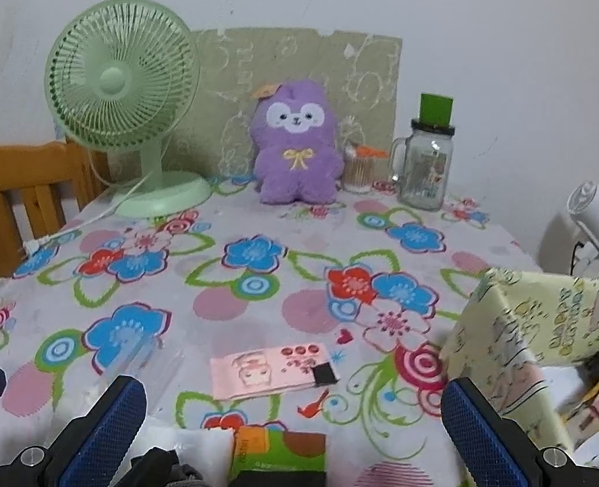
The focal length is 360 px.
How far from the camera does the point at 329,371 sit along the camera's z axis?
0.837ft

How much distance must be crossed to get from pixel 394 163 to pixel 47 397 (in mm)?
647

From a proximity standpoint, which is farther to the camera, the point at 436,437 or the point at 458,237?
the point at 458,237

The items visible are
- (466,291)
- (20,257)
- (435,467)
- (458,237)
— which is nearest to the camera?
(435,467)

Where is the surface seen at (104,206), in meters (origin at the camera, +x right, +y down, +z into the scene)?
(-0.326, -0.068, 0.537)

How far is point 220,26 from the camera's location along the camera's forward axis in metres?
0.54

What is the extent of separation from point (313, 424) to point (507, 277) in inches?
6.37

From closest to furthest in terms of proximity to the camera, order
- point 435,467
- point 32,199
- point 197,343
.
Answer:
point 435,467
point 197,343
point 32,199

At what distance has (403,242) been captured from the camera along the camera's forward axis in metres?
0.45

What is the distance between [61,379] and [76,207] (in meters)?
0.56

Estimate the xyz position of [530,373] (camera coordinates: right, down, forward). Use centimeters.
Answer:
(11.0, 5.8, 13.5)

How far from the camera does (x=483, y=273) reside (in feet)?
1.29

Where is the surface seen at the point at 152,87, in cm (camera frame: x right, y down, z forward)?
(-18.0, -19.9, 39.0)

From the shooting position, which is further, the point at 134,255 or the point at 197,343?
the point at 134,255

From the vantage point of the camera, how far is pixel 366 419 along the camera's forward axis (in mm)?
221

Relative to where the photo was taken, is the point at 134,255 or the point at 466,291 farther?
the point at 134,255

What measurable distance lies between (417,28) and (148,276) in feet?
1.97

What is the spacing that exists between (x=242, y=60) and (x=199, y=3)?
139 mm

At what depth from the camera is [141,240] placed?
1.432ft

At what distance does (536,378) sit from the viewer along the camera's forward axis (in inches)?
5.13

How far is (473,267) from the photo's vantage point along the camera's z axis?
40.4cm

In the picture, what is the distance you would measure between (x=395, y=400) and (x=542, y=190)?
0.71 metres

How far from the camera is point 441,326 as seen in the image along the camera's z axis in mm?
309
